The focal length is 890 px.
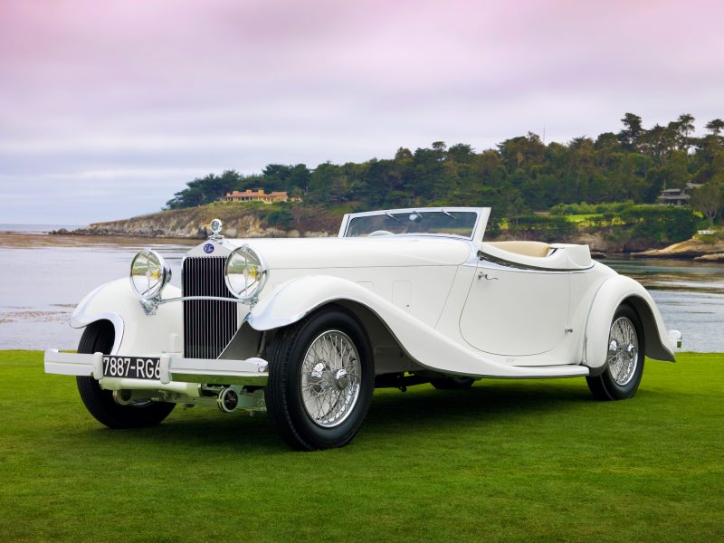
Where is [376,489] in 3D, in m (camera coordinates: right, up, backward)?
(0.08, -1.10, -4.50)

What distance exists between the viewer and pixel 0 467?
16.5ft

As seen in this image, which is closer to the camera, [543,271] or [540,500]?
[540,500]

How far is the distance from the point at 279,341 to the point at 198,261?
0.99 metres

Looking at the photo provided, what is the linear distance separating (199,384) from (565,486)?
7.58 ft

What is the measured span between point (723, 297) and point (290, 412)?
49.3 metres

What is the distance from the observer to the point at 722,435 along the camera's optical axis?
241 inches

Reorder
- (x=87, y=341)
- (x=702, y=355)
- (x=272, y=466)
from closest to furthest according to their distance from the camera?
(x=272, y=466)
(x=87, y=341)
(x=702, y=355)

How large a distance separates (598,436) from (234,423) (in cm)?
267

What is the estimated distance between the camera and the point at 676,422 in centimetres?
669

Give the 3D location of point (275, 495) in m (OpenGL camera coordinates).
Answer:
(-0.42, -1.10, -4.36)

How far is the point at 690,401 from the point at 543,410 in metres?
1.44

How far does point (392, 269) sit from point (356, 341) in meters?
0.92

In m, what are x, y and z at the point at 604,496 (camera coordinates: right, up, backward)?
(1.21, -1.12, -4.40)

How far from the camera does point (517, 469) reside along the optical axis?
5.00 m

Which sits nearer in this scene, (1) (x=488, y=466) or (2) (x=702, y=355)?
(1) (x=488, y=466)

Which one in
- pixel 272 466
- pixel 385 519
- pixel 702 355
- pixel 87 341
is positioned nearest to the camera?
pixel 385 519

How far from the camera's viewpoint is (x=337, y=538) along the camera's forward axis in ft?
12.1

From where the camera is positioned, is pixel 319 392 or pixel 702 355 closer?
pixel 319 392

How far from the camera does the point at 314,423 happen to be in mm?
5500

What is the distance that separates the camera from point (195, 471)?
492 centimetres

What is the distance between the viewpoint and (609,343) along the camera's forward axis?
8.09m

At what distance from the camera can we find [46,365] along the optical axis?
595 cm
